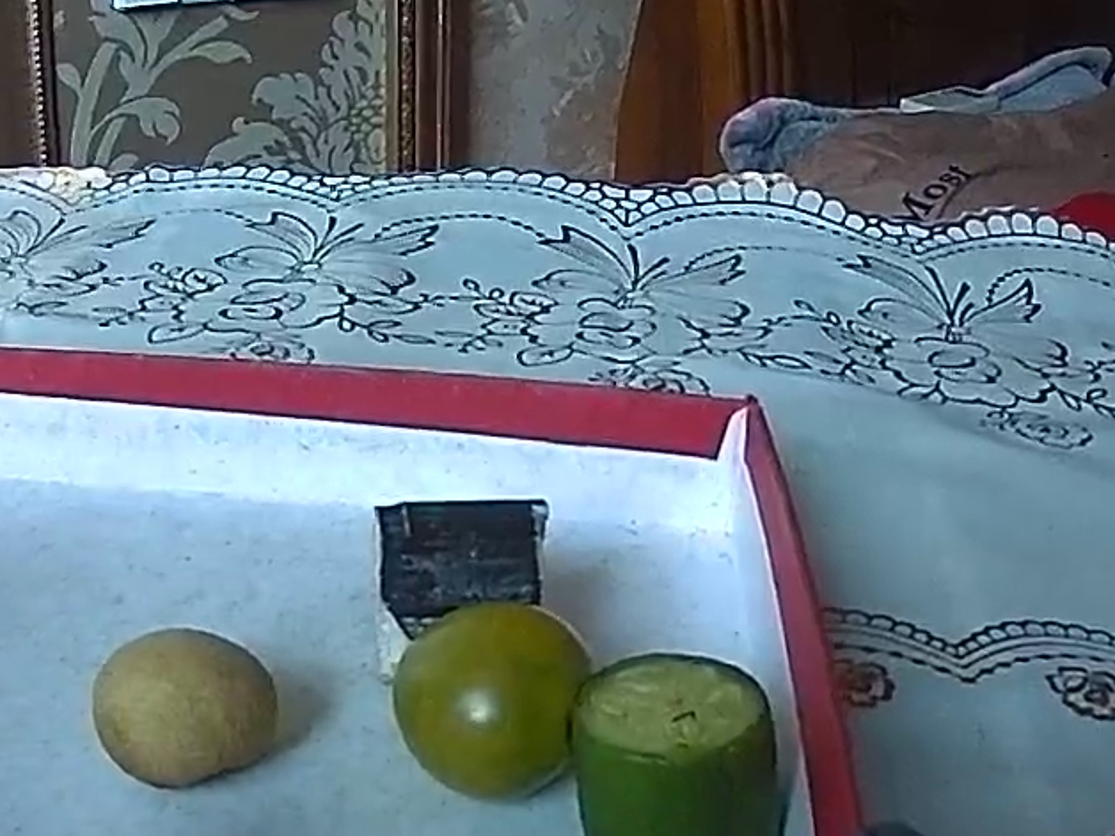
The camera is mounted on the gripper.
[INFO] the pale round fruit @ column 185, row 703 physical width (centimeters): 3.1
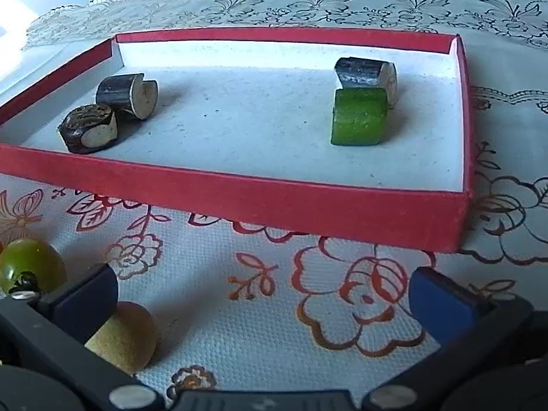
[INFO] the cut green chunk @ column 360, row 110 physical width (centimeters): 2.9
